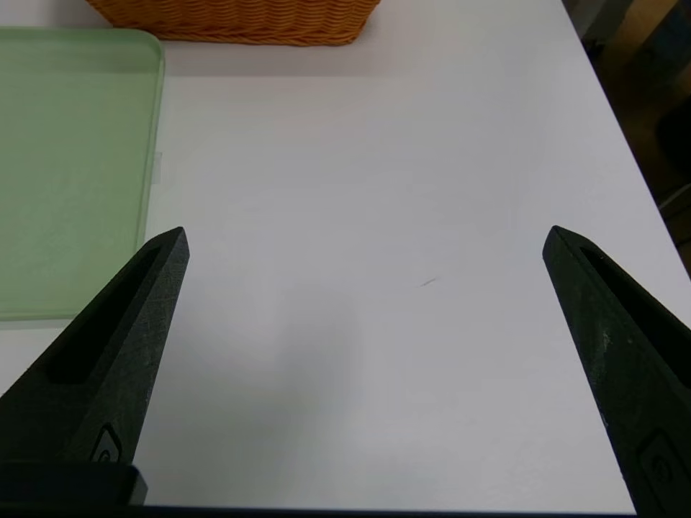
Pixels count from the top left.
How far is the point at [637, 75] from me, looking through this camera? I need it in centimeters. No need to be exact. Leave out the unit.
163
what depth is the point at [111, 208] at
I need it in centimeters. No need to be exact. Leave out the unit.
33
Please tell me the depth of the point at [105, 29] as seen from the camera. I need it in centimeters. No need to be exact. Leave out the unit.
40
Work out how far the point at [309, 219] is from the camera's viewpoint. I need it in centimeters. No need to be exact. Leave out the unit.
34
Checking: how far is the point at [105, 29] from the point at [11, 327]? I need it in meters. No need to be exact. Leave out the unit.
0.27
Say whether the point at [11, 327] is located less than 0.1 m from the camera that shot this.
No
